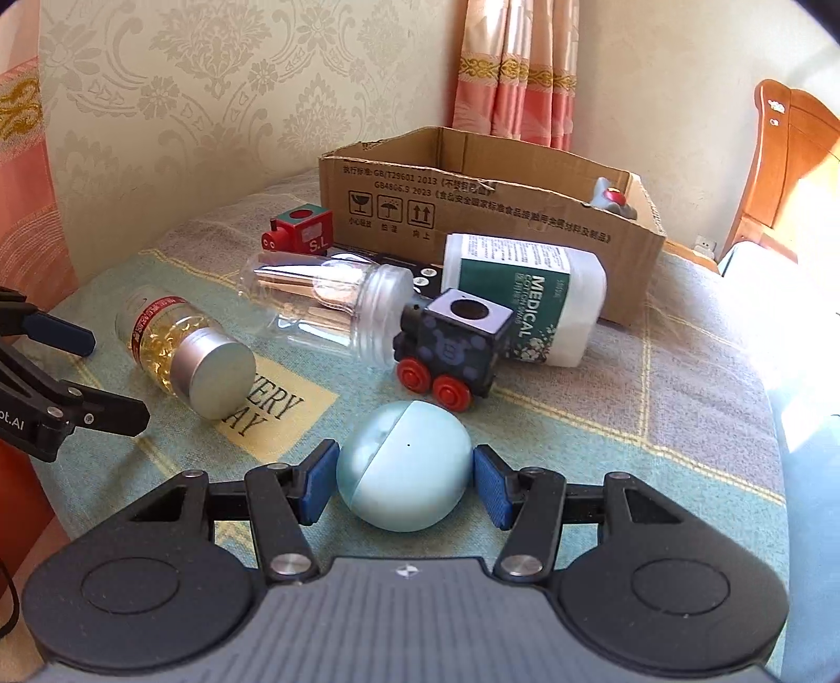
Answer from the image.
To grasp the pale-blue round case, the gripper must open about 0.044 meters.
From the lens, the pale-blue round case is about 0.124 meters away.
